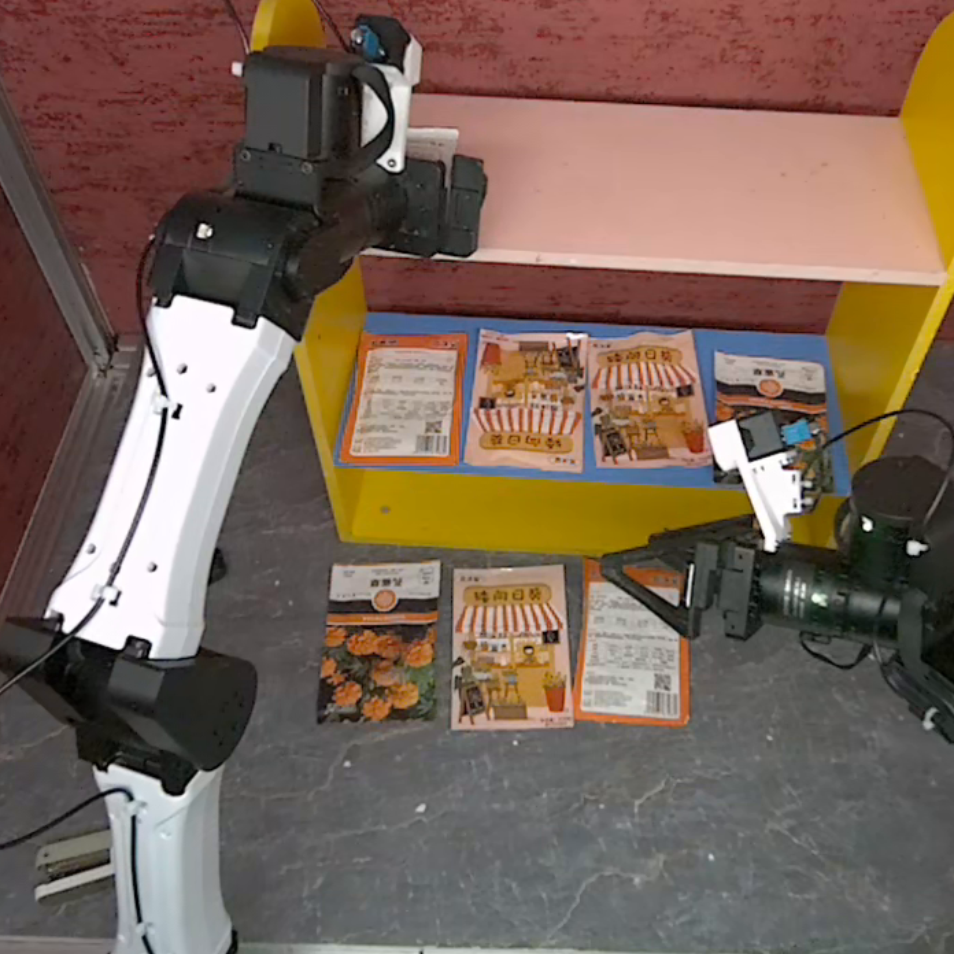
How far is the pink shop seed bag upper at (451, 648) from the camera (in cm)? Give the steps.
True span ~ 16.9 cm
Opposite edges: (448, 729), (454, 566)
Span in the image = sqrt((454 - 448)**2 + (729 - 566)**2) = 163 px
Focal length ~ 990 px
Depth = focal length * true span / span in the image = 990 * 16.9 / 163 = 102.6 cm
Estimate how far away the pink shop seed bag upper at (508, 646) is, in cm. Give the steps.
True span ~ 11.8 cm
Opposite edges: (448, 646), (569, 646)
Span in the image = 569 - 448 = 121 px
Depth = focal length * true span / span in the image = 990 * 11.8 / 121 = 96.5 cm
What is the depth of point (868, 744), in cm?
91.3
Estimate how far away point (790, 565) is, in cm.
63.9
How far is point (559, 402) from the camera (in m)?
0.98
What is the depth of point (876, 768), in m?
0.90
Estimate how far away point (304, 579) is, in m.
1.02
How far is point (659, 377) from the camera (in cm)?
100.3
